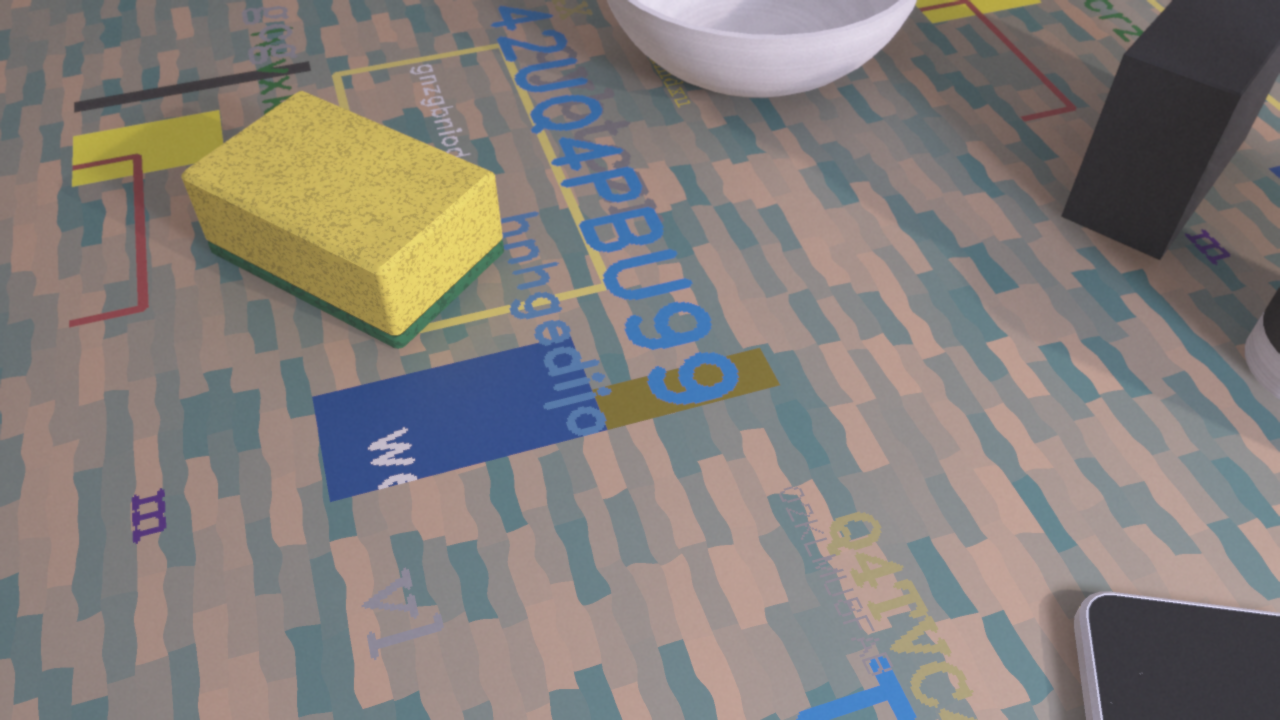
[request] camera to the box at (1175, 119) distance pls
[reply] Its depth is about 37.4cm.
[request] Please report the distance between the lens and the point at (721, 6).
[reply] About 52.1cm from the camera.
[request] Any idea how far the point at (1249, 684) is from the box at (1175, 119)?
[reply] Just about 19.0cm.
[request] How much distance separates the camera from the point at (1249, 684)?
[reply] The depth is 29.0cm.
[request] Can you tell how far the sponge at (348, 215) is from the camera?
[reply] About 36.9cm.
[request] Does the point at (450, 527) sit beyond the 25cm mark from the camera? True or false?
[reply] true
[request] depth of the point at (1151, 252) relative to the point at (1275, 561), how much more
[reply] That's about 8.6cm.
